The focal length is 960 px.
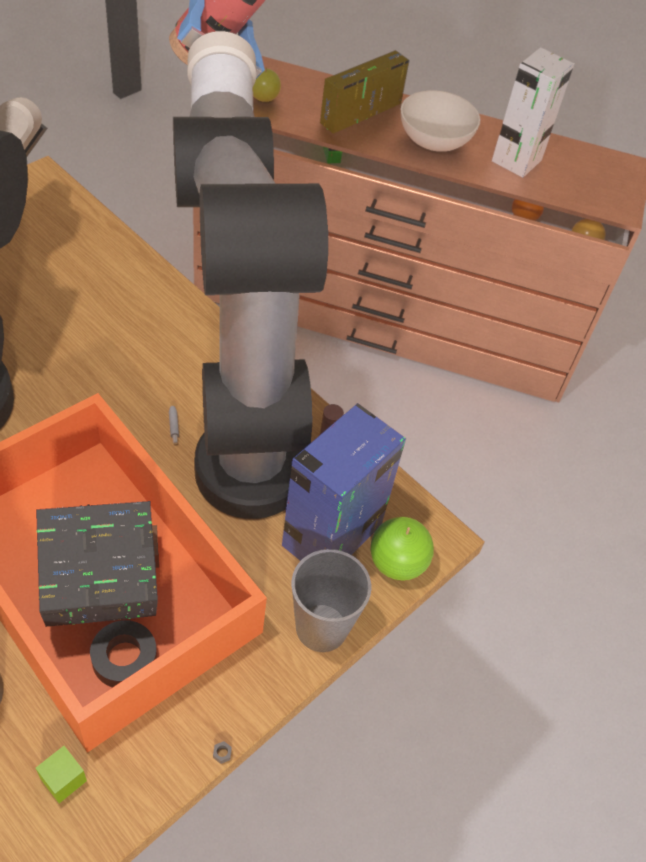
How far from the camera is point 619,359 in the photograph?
2271 millimetres

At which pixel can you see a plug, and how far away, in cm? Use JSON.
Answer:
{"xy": [173, 424], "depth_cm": 109.6}

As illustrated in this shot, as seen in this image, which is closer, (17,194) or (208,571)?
(17,194)

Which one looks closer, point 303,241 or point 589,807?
point 303,241

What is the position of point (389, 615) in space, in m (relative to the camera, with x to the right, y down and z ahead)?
(0.069, 0.190, 0.990)

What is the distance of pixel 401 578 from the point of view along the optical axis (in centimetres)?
98.9

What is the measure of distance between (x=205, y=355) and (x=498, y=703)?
0.923 m

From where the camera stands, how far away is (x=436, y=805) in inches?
63.35

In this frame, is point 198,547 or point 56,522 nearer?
point 56,522

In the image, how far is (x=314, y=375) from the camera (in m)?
2.146

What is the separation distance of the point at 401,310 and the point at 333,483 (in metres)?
1.238

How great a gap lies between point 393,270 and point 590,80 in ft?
4.610

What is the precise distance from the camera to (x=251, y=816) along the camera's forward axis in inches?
61.77

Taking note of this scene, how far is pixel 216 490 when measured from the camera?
1.020 m

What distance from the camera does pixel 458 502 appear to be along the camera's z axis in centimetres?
197.9

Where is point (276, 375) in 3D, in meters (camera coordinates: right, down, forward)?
(-0.044, -0.053, 0.914)

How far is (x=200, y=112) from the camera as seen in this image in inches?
41.33

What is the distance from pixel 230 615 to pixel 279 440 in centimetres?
17.9
